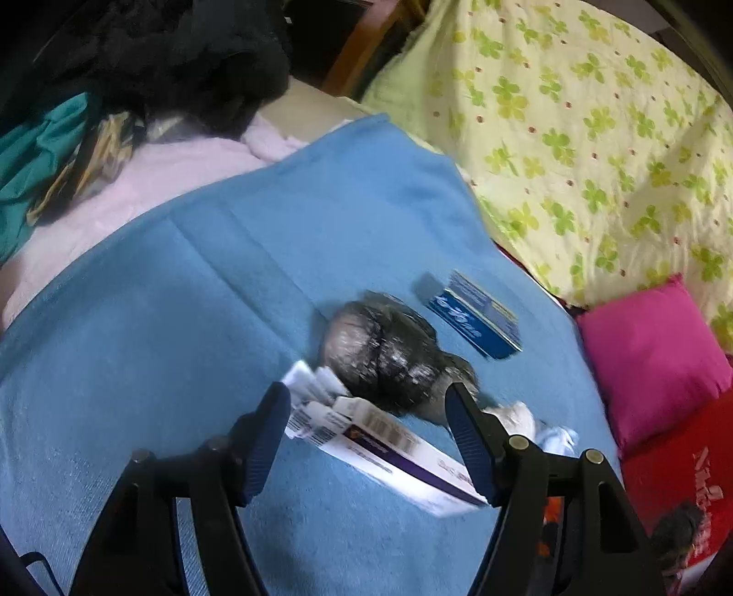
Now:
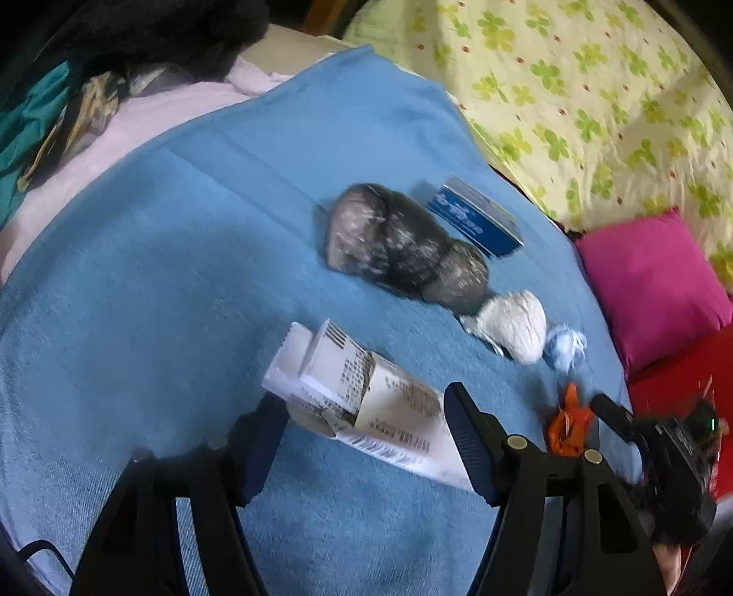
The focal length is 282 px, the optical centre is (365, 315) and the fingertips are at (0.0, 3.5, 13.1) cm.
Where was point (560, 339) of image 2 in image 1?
[550, 442]
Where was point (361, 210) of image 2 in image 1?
[355, 335]
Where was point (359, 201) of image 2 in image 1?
[355, 325]
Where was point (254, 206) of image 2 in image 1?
[248, 306]
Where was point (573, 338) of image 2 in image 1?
[563, 439]
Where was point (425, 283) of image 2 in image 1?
[415, 404]
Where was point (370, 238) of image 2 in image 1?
[363, 363]
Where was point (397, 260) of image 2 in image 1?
[388, 384]
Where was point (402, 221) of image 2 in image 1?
[395, 347]
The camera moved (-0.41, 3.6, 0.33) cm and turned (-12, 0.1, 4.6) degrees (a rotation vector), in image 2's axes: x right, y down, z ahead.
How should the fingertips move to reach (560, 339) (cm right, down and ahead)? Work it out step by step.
In image 1: (550, 442)
Lens distortion: too large to triangulate
Estimated depth ~ 21.2 cm
Right of the camera ~ 17.9 cm
Down from the camera ~ 2.2 cm
From the fingertips = (right, down, depth) - fingertips = (17.9, 2.2, 21.2) - (0.0, 3.5, 13.1) = (17.9, -1.3, 8.1) cm
Between the fingers? no
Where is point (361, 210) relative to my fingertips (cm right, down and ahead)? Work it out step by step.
In image 1: (355, 335)
Lens distortion: too large to triangulate
Estimated depth ~ 14.4 cm
Right of the camera ~ -0.3 cm
Down from the camera ~ -5.6 cm
From the fingertips = (right, down, depth) - fingertips = (-0.3, -5.6, 14.4) - (0.0, 3.5, 13.1) = (-0.3, -9.1, 1.3) cm
Between the fingers? no
